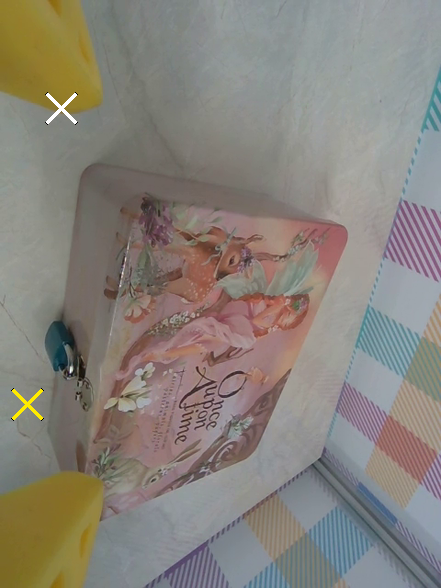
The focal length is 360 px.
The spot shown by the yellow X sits 28 cm from the camera.
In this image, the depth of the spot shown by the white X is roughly 9 cm.
